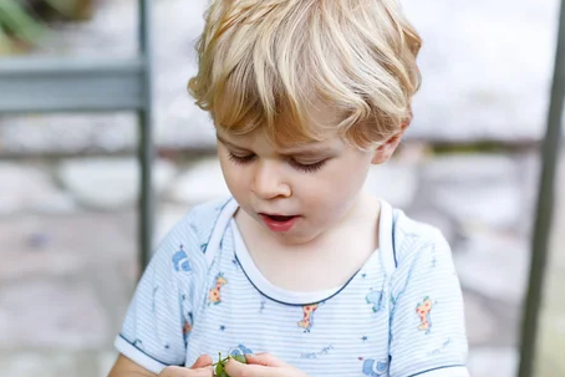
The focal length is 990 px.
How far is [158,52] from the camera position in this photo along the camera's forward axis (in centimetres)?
528

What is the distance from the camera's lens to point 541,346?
3.28 m

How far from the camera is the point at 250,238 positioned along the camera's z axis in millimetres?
1426

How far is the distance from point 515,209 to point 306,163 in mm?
3060

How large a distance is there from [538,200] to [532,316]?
31 centimetres

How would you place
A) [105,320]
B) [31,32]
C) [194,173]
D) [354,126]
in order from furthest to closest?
1. [31,32]
2. [194,173]
3. [105,320]
4. [354,126]

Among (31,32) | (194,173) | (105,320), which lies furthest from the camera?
(31,32)

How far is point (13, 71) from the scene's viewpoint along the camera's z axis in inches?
83.1

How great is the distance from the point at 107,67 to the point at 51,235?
6.11 feet

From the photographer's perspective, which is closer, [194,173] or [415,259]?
[415,259]

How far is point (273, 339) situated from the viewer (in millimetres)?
1357

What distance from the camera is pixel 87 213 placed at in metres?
4.04

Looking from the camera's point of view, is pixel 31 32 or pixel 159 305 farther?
pixel 31 32

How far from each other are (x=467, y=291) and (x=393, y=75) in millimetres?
2405

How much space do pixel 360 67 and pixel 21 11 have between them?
4584mm

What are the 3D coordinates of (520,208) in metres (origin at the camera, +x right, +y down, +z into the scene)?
(1.00, 0.08, 4.18)

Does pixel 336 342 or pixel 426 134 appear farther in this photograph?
pixel 426 134

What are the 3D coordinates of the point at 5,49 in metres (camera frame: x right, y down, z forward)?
(-1.42, -0.71, 5.03)

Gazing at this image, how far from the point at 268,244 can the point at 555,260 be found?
2690 millimetres

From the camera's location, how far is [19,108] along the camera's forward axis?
2143 millimetres

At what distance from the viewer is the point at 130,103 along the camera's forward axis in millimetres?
2156

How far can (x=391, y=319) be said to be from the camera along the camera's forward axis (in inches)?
53.9

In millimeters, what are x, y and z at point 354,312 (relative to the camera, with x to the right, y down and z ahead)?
(98, 171, 1356)
